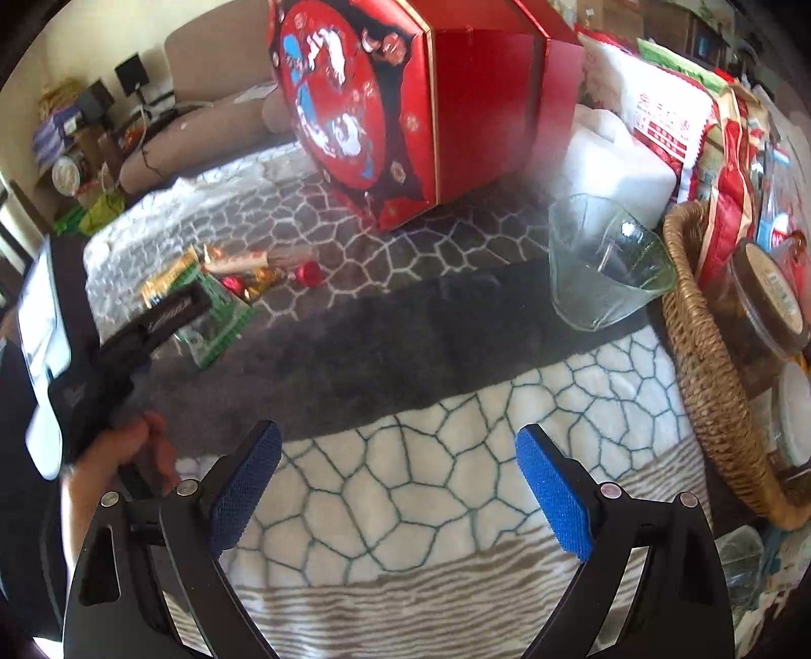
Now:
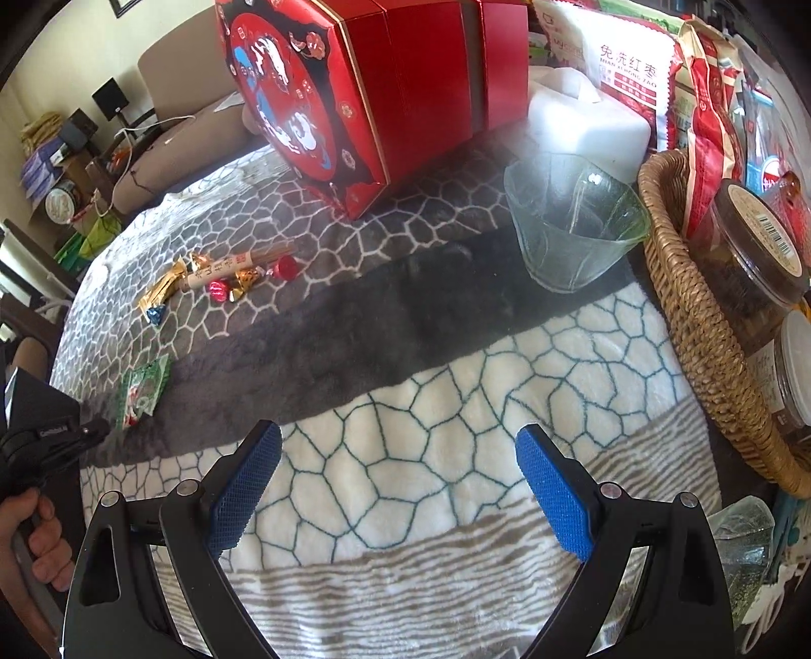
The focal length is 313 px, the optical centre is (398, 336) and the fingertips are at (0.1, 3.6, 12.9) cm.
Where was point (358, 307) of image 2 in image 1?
[386, 325]
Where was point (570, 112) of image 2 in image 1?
[609, 157]
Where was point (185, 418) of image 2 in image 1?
[189, 422]
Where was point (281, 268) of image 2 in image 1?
[305, 274]
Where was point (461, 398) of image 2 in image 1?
[486, 427]
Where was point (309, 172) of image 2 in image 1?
[342, 178]
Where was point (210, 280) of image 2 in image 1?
[224, 275]
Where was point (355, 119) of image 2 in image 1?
[419, 133]
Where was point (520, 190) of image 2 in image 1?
[559, 227]
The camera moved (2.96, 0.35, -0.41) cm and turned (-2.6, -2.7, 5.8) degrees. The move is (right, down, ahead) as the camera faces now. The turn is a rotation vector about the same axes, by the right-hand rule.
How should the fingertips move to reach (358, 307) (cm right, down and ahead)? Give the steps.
In image 1: (386, 325)
Lens distortion: small
With the camera's turn undone = (386, 325) rotated by (2.6, 2.7, -5.8) degrees = (399, 311)
Parallax in x = 399 - 358 = 41 px
Pixels from centre = 399 - 398 = 1 px
Depth = (focal length * move right - pixels from centre * move ahead) / parallax = (313 * 2.96 - 1 * (-0.41)) / 41 = (926.48 - (-0.41)) / 41 = 926.89 / 41 = 22.6 cm
Right of the camera = (x - centre x) * depth / focal length = (358 - 398) * 22.6 / 313 = -2.9 cm
Down from the camera = (y - centre y) * depth / focal length = (307 - 336) * 22.6 / 313 = -2.1 cm
Offset = (right, down, depth) - fingertips = (-2.9, -2.1, 22.6) - (0.1, 3.6, 12.9) = (-3.0, -5.7, 9.7) cm
If I closed now, would that point be between the fingertips? no
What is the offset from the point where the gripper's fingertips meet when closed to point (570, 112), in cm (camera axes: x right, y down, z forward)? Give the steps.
In image 1: (609, 157)
Lens distortion: too large to triangulate
Depth by eye ≈ 17.0 cm
Right of the camera ≈ 13.5 cm
Down from the camera ≈ -17.6 cm
Offset = (right, down, depth) - fingertips = (13.5, -17.6, 17.0) - (0.1, 3.6, 12.9) = (13.4, -21.2, 4.1) cm
If I closed now, would that point be between the fingertips? no
